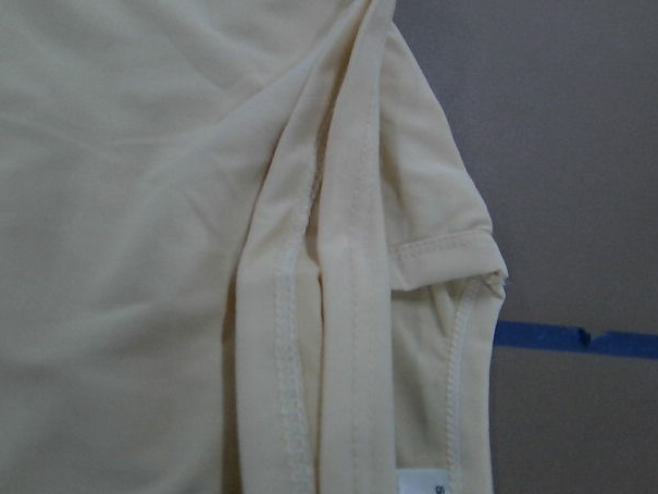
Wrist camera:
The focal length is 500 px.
How much is the distance from the spot at (382, 477) to the spot at (169, 194)?
A. 4.4 inches
B. 6.6 inches
C. 15.1 inches
D. 10.0 inches
Answer:
A
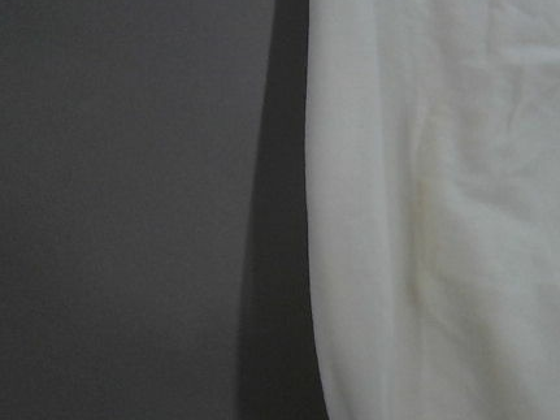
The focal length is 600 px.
How much is the distance from the spot at (389, 320) to the spot at (40, 150)?
A. 7.5 inches
B. 2.8 inches
C. 12.3 inches
D. 4.6 inches
Answer:
D
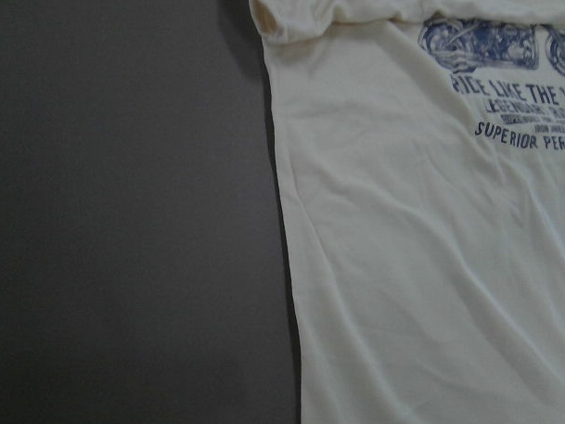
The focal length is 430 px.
How much is the distance from the spot at (464, 33) to the spot at (453, 304)?
A. 8.2 inches
B. 4.5 inches
C. 15.0 inches
Answer:
A
